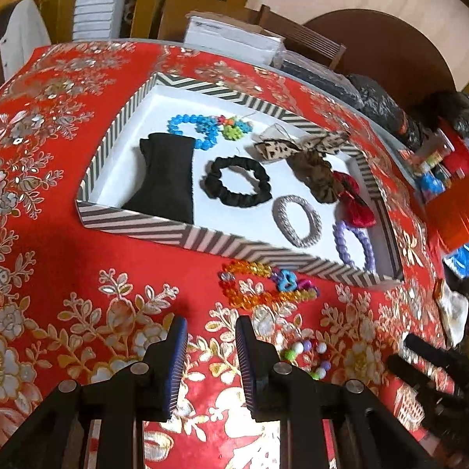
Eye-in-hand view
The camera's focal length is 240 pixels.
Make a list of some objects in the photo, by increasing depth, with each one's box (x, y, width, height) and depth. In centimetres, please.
1. black folded cloth: [122, 133, 73, 91], 16.4 cm
2. colorful beaded bracelet: [280, 338, 52, 42], 18.1 cm
3. orange beaded bracelet: [219, 260, 99, 50], 18.4 cm
4. black scrunchie: [204, 156, 68, 52], 20.8 cm
5. leopard print bow: [254, 131, 96, 30], 23.7 cm
6. blue beaded bracelet: [168, 115, 51, 35], 24.4 cm
7. purple beaded bracelet: [334, 221, 42, 51], 24.4 cm
8. red velvet bow: [333, 171, 43, 57], 24.7 cm
9. brown scrunchie: [287, 151, 57, 53], 25.4 cm

